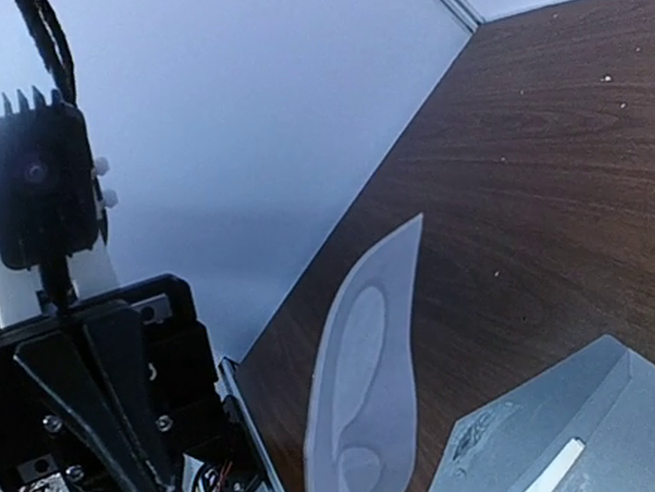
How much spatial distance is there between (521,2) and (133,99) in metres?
0.61

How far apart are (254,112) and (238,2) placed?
17.7cm

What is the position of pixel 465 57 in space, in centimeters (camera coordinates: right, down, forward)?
(21.7, -30.1, 74.9)

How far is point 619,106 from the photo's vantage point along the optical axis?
0.41 meters

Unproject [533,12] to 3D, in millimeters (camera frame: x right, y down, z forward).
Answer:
(301, -349, 657)

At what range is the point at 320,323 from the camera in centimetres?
61.7

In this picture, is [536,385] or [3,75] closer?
[536,385]

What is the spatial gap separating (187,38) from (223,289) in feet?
1.26

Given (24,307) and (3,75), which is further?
(3,75)

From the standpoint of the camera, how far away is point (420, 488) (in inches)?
13.54

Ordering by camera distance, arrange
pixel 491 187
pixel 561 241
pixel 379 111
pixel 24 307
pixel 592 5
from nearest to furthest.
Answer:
pixel 24 307, pixel 561 241, pixel 491 187, pixel 592 5, pixel 379 111

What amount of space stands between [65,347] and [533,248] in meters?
0.36

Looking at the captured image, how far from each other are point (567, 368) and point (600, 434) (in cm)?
5.1

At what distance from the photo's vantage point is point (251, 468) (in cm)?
52.2

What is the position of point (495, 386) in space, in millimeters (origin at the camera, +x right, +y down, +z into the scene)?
(124, 102, 349)

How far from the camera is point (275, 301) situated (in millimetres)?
795

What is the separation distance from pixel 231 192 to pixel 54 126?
61.9 cm

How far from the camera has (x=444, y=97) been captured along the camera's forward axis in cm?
72.4

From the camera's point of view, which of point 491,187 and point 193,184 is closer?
point 491,187

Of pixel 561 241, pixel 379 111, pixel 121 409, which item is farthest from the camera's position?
pixel 379 111

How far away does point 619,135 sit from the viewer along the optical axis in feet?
1.27

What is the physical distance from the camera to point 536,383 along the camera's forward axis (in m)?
0.30

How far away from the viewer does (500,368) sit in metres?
0.35
